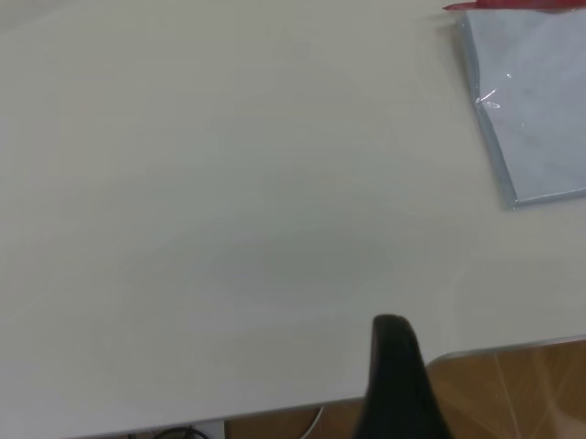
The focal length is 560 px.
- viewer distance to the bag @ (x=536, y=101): 0.554 m.
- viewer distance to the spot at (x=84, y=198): 0.530 m.
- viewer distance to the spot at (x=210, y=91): 0.579 m.
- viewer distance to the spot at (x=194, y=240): 0.508 m.
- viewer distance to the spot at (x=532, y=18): 0.590 m.
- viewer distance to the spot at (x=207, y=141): 0.553 m.
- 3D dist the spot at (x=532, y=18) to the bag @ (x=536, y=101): 0.101 m.
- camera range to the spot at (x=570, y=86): 0.560 m.
